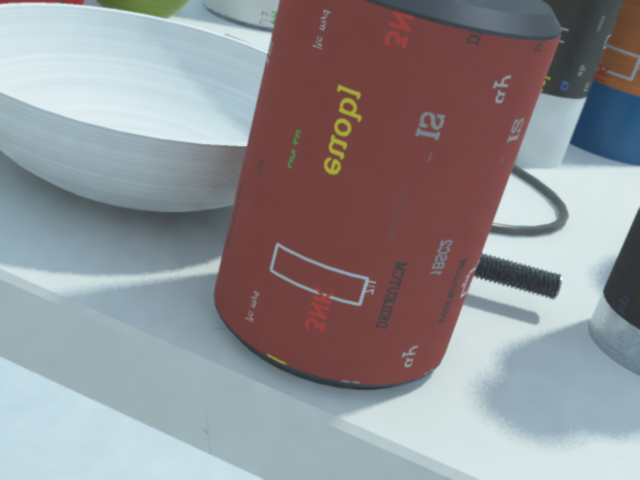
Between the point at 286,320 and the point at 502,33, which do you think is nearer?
the point at 502,33

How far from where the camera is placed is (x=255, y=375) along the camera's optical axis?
0.826 ft

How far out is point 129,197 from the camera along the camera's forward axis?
11.63 inches

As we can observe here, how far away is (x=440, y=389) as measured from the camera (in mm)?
269

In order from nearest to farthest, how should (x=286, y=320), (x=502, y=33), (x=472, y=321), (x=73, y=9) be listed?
(x=502, y=33)
(x=286, y=320)
(x=472, y=321)
(x=73, y=9)

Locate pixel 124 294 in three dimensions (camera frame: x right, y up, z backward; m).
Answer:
(-0.058, -0.016, -0.273)

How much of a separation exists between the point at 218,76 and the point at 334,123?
187 mm

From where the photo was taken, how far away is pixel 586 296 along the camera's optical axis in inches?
13.93

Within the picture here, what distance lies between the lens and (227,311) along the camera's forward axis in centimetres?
26.2

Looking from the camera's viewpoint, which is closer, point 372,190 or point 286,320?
point 372,190

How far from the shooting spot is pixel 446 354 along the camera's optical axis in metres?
0.29

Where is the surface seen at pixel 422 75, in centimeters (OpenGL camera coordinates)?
(2.4, 3.8, -21.3)

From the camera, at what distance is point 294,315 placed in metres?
0.24

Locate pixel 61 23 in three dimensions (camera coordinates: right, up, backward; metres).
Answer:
(-0.107, 0.090, -0.379)

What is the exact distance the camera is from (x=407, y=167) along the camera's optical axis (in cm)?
22.3

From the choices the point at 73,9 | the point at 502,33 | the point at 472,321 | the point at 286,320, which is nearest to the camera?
the point at 502,33

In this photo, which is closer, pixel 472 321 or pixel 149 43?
pixel 472 321

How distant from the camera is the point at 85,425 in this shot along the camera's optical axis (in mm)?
1398

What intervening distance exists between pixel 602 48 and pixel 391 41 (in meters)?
0.29

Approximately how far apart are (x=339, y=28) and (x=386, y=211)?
46 mm

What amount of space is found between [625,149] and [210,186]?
12.75 inches

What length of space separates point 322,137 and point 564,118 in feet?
0.93
